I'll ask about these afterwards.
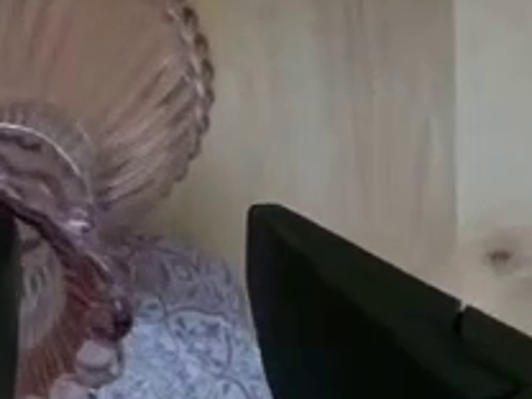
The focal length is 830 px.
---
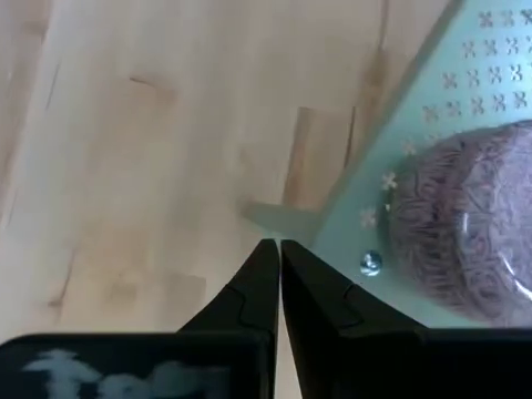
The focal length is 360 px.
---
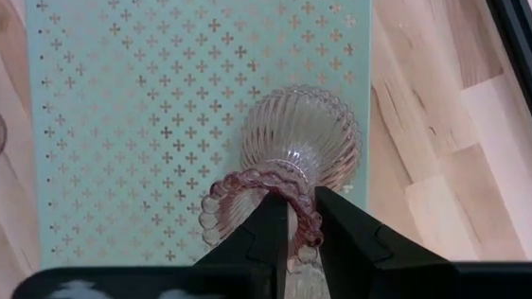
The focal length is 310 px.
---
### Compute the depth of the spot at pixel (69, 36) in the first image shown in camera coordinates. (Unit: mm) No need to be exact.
143

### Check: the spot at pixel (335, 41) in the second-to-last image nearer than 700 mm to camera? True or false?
true

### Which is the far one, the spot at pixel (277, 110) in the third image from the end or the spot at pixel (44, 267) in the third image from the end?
spot at pixel (277, 110) in the third image from the end

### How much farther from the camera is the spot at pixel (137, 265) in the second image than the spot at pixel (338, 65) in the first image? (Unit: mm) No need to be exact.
59

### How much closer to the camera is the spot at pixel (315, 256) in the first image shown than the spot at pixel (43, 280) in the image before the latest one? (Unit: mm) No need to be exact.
131

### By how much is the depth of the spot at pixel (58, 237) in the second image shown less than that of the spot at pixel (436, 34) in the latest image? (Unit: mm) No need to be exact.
65

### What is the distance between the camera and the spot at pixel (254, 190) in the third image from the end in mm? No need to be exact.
190

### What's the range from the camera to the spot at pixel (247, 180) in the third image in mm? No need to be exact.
99

